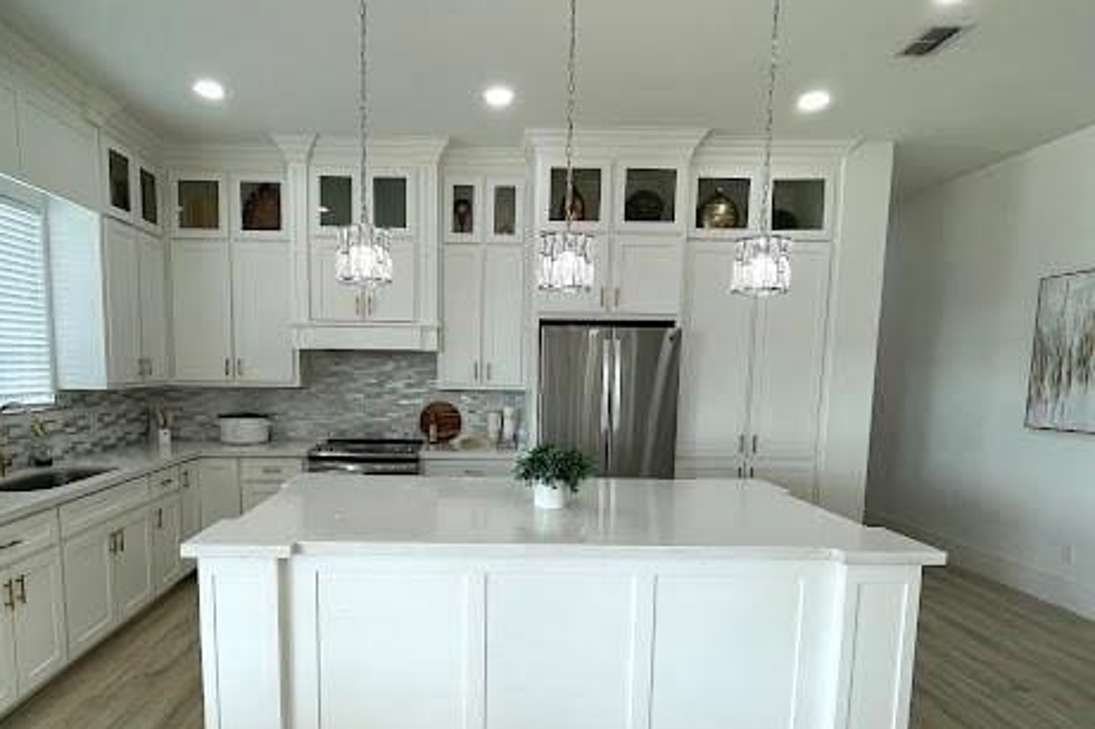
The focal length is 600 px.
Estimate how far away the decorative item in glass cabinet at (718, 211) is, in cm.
390.8
